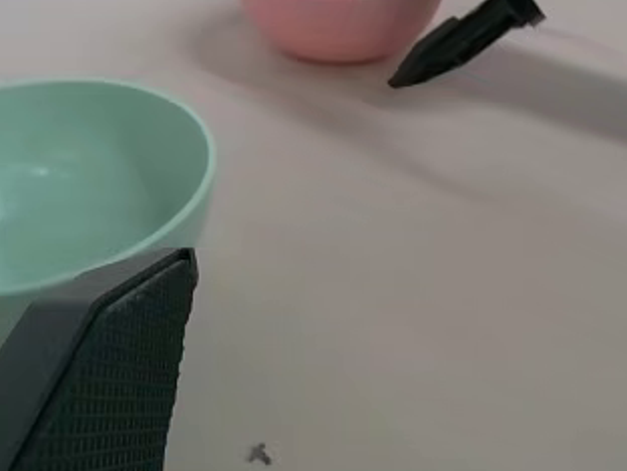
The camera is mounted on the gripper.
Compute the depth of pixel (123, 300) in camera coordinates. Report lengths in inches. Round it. 3 in
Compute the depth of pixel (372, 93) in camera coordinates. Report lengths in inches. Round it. 17 in
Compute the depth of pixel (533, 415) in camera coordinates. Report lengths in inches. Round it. 10 in
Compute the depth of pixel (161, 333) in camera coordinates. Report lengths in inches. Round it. 4 in
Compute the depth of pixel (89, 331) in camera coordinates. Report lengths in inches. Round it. 3 in
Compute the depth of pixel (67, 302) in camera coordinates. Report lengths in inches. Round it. 3 in
